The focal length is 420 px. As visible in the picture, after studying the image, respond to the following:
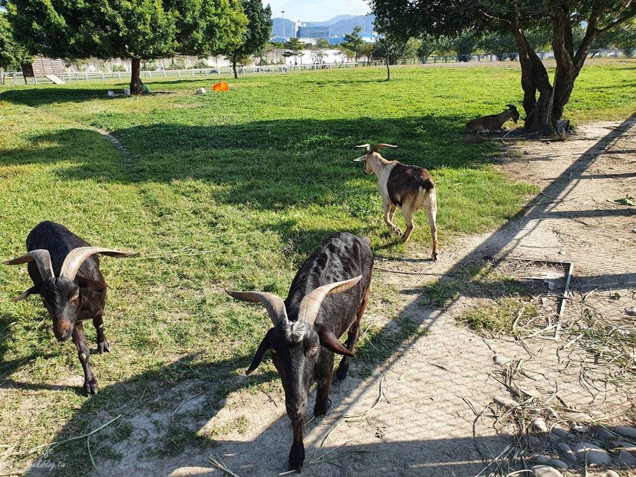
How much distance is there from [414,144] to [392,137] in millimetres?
1077

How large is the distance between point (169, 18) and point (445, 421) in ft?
85.1

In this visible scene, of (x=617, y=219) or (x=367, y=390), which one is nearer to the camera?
(x=367, y=390)

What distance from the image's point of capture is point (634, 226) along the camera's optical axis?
22.8 ft

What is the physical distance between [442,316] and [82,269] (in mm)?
3972

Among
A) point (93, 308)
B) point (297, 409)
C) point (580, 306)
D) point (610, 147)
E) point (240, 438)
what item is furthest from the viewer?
point (610, 147)

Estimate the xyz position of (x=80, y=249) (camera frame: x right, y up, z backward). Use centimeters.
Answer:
(-230, -11, -407)

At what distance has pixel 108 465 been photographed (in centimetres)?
326

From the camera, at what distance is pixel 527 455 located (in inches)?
127

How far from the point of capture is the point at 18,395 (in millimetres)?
3906

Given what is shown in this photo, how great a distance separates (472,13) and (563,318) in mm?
11505

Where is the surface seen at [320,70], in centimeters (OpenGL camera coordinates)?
(29, 2222, -5559)

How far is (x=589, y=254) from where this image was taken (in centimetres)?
613

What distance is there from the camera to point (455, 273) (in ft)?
19.2

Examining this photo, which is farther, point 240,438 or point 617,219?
point 617,219

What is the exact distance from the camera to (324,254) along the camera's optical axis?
4.09 meters

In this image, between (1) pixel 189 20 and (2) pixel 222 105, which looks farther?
(1) pixel 189 20

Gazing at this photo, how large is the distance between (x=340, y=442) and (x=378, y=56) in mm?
42202

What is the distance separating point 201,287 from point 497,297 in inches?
150

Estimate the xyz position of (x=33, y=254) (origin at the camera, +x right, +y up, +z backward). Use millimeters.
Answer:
(-2616, -143, -3867)

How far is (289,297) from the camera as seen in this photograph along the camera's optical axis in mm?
3721

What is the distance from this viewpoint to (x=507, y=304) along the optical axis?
5102mm

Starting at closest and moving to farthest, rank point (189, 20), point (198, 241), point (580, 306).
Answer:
1. point (580, 306)
2. point (198, 241)
3. point (189, 20)
